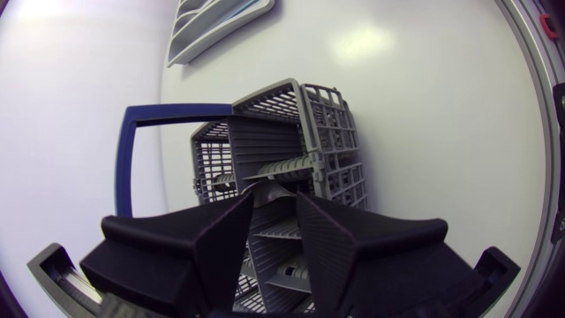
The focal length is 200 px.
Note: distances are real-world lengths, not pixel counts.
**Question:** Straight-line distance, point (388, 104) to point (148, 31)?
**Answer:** 89.6 cm

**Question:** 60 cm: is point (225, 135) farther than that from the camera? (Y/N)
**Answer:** N

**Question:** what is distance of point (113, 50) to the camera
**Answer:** 50.5 cm

